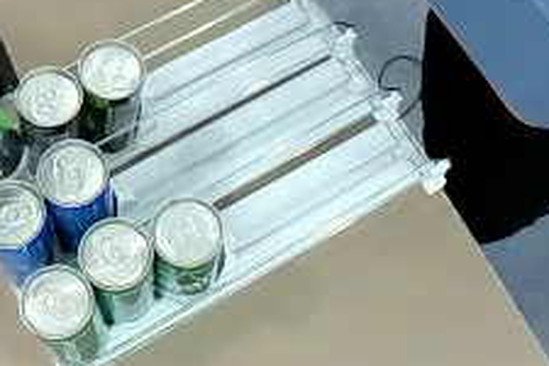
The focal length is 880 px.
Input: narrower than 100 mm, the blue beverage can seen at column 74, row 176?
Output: Yes
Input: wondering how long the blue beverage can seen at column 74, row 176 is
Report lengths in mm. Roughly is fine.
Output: Approx. 64 mm
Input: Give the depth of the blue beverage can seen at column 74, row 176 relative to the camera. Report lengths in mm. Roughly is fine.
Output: Approx. 617 mm
